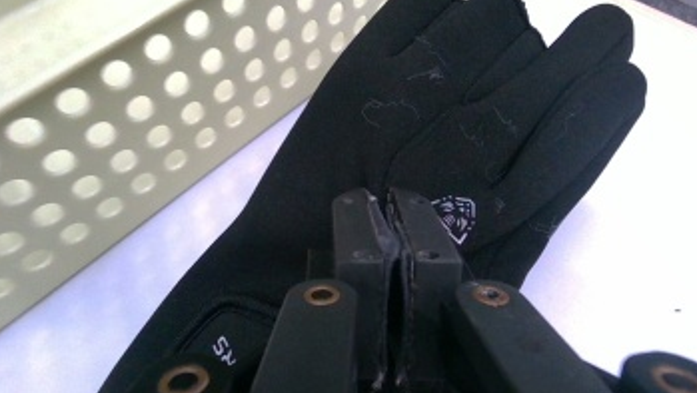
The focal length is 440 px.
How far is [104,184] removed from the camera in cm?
15.3

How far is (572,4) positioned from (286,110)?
16.6 centimetres

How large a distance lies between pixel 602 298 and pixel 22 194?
0.641ft

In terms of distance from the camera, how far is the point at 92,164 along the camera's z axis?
0.144 m

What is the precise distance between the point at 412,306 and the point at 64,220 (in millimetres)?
133

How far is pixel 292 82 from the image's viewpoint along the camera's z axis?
0.193 metres

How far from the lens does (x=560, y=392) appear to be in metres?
0.051

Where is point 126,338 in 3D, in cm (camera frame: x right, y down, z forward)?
(-8.2, 5.2, 15.7)

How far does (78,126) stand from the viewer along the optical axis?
0.431ft

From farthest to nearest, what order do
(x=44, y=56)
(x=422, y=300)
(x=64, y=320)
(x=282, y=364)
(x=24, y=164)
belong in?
1. (x=44, y=56)
2. (x=64, y=320)
3. (x=24, y=164)
4. (x=422, y=300)
5. (x=282, y=364)

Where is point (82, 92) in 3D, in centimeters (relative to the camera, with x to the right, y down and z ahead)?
(-7.8, -3.1, 12.6)

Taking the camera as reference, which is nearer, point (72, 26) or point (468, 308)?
point (468, 308)

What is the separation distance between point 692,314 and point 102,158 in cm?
20.8

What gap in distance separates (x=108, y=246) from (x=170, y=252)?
1.00 inches

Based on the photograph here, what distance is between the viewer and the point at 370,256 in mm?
78

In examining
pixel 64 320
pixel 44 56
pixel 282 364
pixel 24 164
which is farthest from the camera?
pixel 44 56

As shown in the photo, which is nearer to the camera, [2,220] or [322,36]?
[2,220]

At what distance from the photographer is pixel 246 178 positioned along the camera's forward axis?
189 mm

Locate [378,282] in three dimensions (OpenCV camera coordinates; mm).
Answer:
(5, 15, 77)

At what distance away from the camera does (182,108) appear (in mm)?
157

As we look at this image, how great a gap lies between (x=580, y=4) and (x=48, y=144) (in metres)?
0.255

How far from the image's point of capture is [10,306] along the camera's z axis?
0.511 ft

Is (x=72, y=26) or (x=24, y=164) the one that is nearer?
(x=24, y=164)
